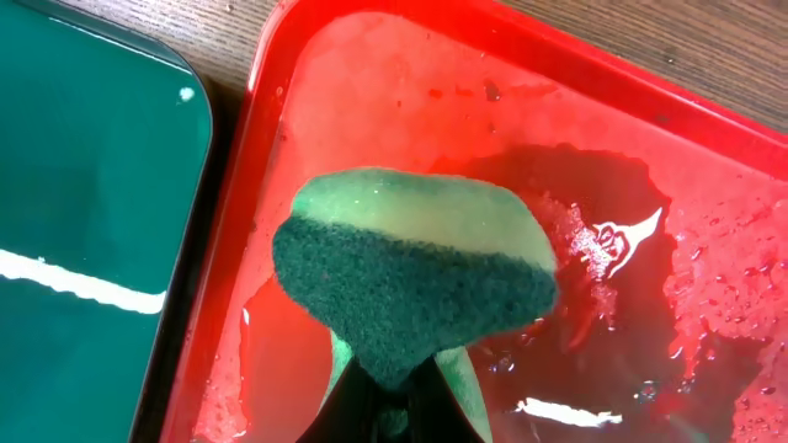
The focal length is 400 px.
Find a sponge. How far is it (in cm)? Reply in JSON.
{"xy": [414, 259], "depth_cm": 7.0}
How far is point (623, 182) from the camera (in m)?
0.197
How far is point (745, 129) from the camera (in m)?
0.184
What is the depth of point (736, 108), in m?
0.196
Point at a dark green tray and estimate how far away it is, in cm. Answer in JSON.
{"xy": [107, 123], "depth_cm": 16.3}
